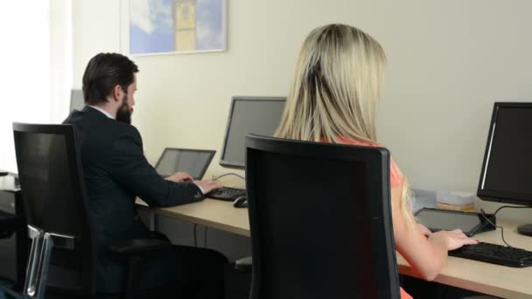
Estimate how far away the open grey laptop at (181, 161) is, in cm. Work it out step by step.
Edges: (157, 162), (209, 165)
Physical size ≈ 26.5 cm
Size in the image = √((209 − 157)² + (165 − 162)²) = 52 px
Focal length ≈ 620 px
Distance from the camera = focal length × physical size ÷ size in the image = 620 × 26.5 ÷ 52 = 316.0 cm
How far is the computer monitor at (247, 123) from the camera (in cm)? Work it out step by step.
Edges: (256, 96), (243, 169)
Physical size ≈ 33.0 cm
Size in the image = √((256 − 243)² + (169 − 96)²) = 74 px
Distance from the camera = focal length × physical size ÷ size in the image = 620 × 33.0 ÷ 74 = 276.5 cm
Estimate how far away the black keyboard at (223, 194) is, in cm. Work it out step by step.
Edges: (210, 192), (246, 195)
Physical size ≈ 15.2 cm
Size in the image = √((246 − 210)² + (195 − 192)²) = 36 px
Distance from the camera = focal length × physical size ÷ size in the image = 620 × 15.2 ÷ 36 = 261.8 cm
